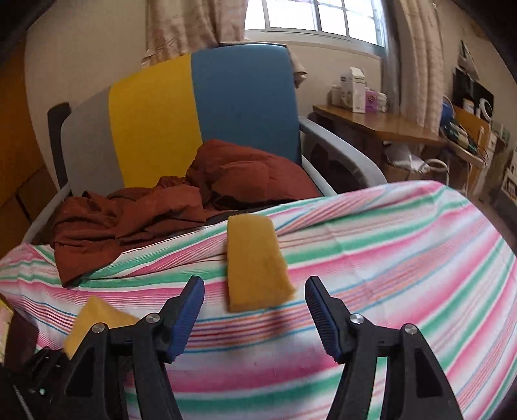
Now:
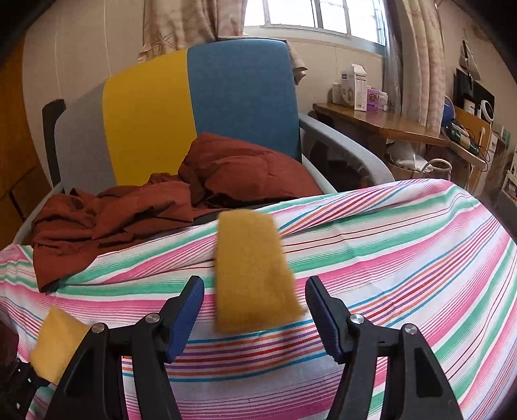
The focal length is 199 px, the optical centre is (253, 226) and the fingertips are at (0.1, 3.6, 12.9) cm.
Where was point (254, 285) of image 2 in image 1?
[258, 277]
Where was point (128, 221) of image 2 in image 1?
[148, 222]
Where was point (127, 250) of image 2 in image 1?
[148, 247]
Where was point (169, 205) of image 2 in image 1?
[184, 209]
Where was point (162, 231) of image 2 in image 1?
[179, 230]
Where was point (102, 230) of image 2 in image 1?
[124, 230]
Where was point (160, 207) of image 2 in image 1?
[177, 210]
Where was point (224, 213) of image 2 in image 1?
[232, 216]
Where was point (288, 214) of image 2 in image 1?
[287, 215]
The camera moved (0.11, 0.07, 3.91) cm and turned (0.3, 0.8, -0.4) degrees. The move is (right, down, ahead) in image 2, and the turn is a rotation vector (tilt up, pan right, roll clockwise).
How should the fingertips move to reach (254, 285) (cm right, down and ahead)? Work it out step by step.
In image 1: (258, 277)
Lens distortion: small
With the camera's turn undone = (258, 277) rotated by (-0.3, -0.8, 0.4) degrees = (255, 278)
Disparity in y = 278 − 285 = -7 px, too small to triangulate
Estimated depth ≈ 11.1 cm
Right of the camera = (x − centre x) × depth ÷ focal length = (254 − 253) × 11.1 ÷ 199 = 0.1 cm
Down from the camera = (y − centre y) × depth ÷ focal length = (285 − 226) × 11.1 ÷ 199 = 3.3 cm
From the fingertips = (right, down, depth) − fingertips = (0.1, 3.3, 11.1) − (0.1, 3.6, 12.9) = (0.0, -0.3, -1.8) cm
Between the fingers? yes
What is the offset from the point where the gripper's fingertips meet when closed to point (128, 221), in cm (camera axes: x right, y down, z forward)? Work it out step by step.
In image 1: (148, 222)
Lens distortion: too large to triangulate
Estimated depth ≈ 18.8 cm
Right of the camera ≈ -13.8 cm
Down from the camera ≈ -0.5 cm
From the fingertips = (right, down, depth) − fingertips = (-13.8, -0.5, 18.8) − (0.1, 3.6, 12.9) = (-13.9, -4.1, 5.9) cm
Between the fingers? no
